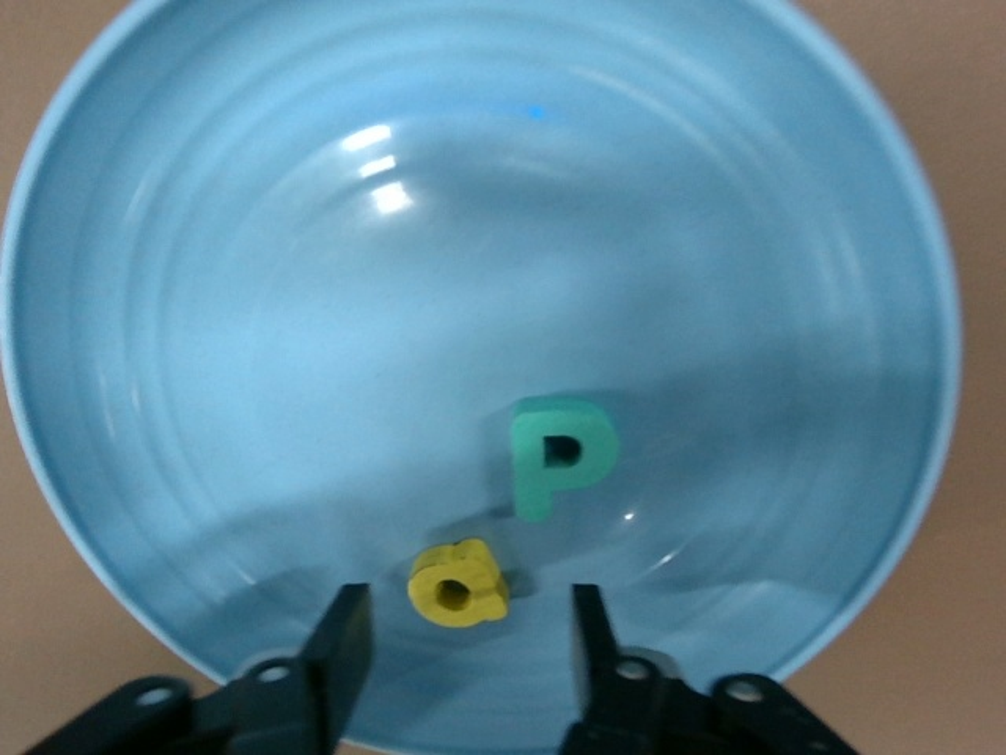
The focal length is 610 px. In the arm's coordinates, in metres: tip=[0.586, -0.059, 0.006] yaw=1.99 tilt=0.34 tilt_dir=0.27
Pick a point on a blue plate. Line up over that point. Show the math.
Blue plate: pixel (319, 232)
Going straight down, the gripper lands at: (470, 609)
Offset right in the picture ≈ -0.028 m
Offset up in the picture ≈ 0.101 m
Picture right, in the arm's axes = (cos(yaw), sin(yaw)) = (cos(1.99), sin(1.99)) = (-0.407, 0.913)
Picture up, in the arm's axes = (-sin(yaw), cos(yaw)) = (-0.913, -0.407)
Move = offset right × picture right + offset up × picture up = -0.028 × (-0.407, 0.913) + 0.101 × (-0.913, -0.407) = (-0.081, -0.067) m
Target = tip + move = (0.586, -0.059) + (-0.081, -0.067) = (0.505, -0.126) m
Distance to move = √((-0.081)² + (-0.067)²) = 0.105 m
Lined up to begin with (within 0.02 m)? 0.105 ≥ 0.02, so no
